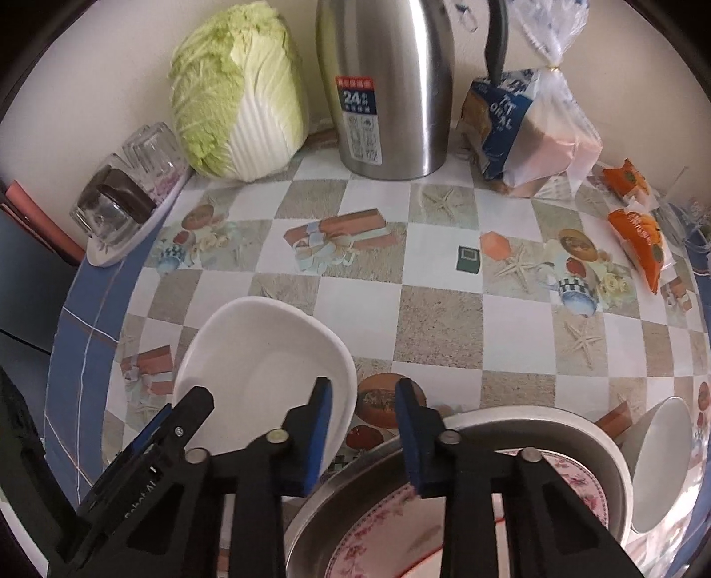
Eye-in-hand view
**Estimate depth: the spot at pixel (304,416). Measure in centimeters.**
I'd estimate 9.1 cm.

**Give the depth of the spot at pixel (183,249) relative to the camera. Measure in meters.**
0.263 m from the camera.

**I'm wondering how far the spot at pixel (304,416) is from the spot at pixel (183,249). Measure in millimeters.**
I'd say 276 mm.

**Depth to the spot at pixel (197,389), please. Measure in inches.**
Depth: 5.5 in.

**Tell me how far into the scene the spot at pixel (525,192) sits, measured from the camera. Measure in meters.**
About 0.224 m.

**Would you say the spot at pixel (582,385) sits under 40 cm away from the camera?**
yes

